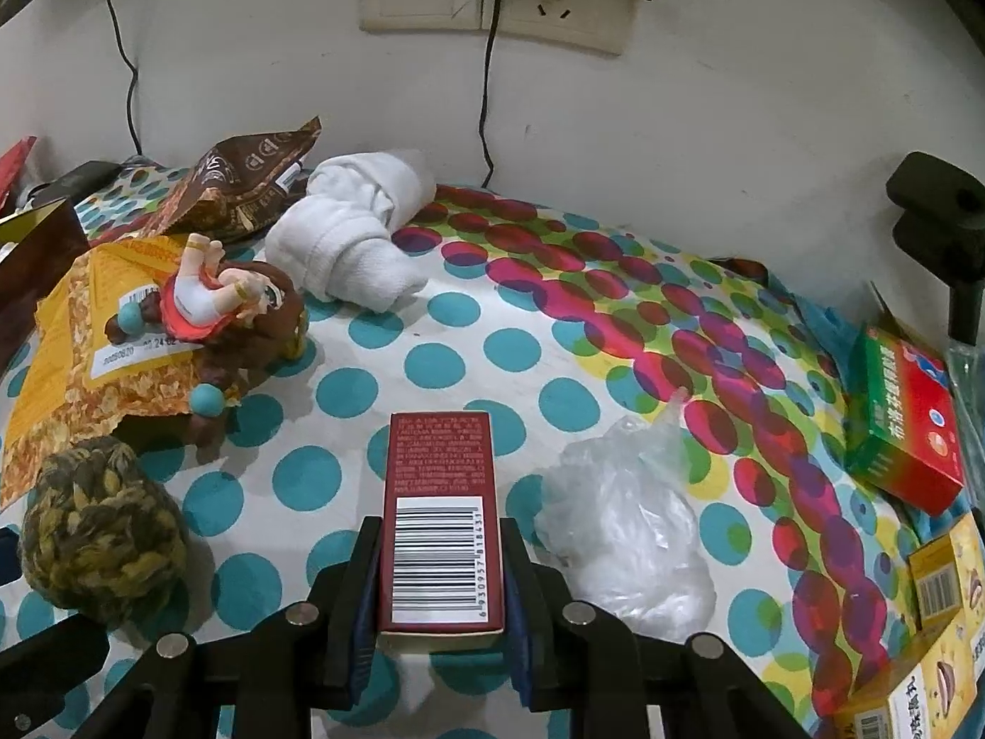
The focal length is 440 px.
The real width of the barcode at <438, 532> is roughly 22 mm.
